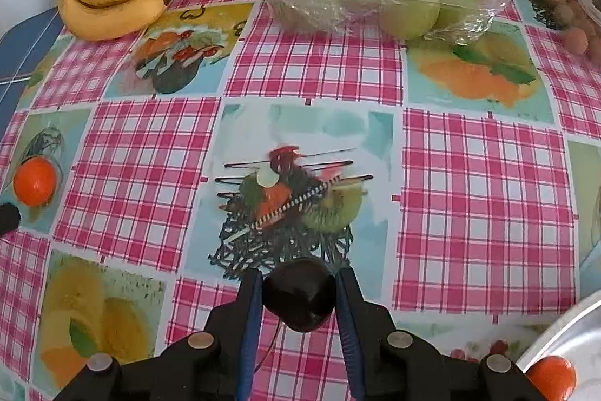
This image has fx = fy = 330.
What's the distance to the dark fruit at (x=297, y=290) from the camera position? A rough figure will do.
11 centimeters from the camera.
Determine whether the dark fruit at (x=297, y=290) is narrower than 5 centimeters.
yes
